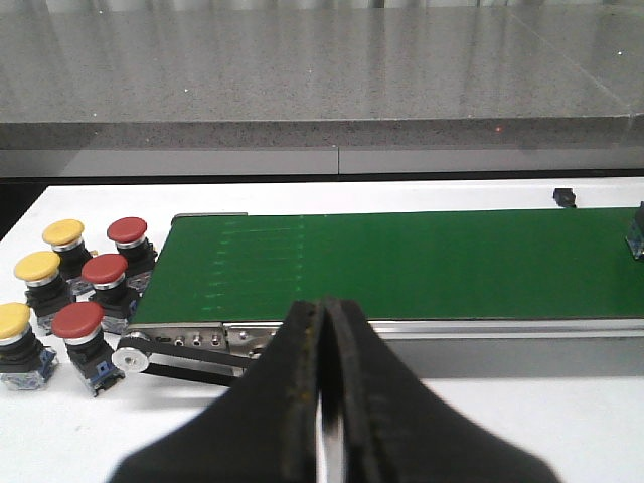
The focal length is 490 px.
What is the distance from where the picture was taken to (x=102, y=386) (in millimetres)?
425

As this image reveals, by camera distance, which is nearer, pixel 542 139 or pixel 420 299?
pixel 420 299

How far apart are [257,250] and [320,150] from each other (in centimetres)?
25.1

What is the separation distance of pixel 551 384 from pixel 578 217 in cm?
16.9

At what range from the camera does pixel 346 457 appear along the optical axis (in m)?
0.074

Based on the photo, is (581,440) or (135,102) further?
(135,102)

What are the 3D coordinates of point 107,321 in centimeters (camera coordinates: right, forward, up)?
(-20.5, 47.2, -9.7)

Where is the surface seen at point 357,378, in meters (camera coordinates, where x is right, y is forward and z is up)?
(0.006, 0.080, -0.026)

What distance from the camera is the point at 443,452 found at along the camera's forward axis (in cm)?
6.0

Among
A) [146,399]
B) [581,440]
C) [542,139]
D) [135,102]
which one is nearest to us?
[581,440]

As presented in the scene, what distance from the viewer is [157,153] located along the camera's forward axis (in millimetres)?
687

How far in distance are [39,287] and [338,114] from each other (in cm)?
40.2

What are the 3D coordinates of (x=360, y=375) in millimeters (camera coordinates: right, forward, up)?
(6, 81, -26)

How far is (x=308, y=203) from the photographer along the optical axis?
2.173ft

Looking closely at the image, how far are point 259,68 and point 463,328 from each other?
0.584m

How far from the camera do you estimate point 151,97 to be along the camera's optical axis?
72.6cm

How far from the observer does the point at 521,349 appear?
0.453 metres

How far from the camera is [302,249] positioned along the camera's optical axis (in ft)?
1.538

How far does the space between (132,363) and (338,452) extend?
0.317m

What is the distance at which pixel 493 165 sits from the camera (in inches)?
27.17

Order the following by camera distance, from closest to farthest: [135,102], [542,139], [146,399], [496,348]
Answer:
[146,399] < [496,348] < [542,139] < [135,102]

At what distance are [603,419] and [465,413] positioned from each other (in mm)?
108

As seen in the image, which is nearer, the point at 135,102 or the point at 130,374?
the point at 130,374
